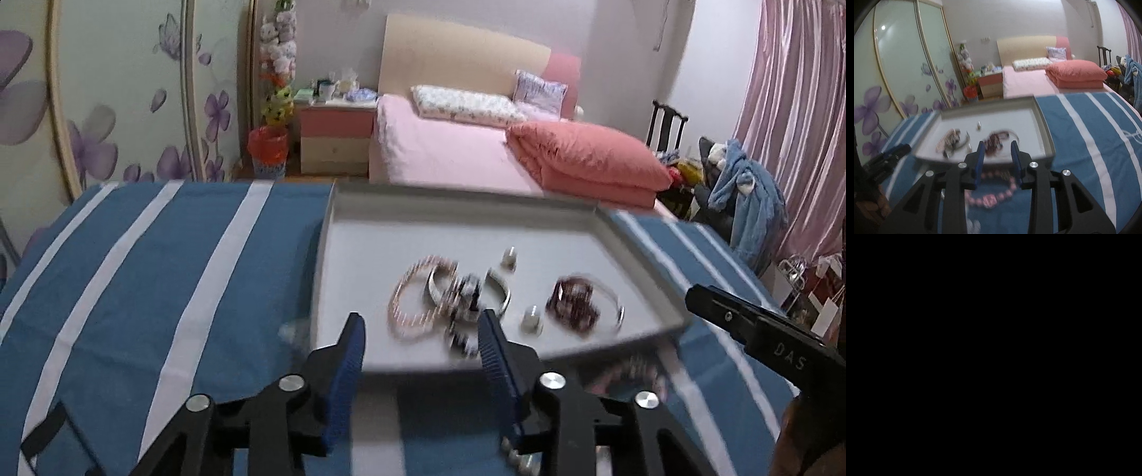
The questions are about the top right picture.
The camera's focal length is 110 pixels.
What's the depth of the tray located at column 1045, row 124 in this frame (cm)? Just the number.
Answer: 22.1
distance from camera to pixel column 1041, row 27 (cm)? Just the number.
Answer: 148.4
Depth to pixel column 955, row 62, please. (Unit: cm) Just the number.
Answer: 193.4
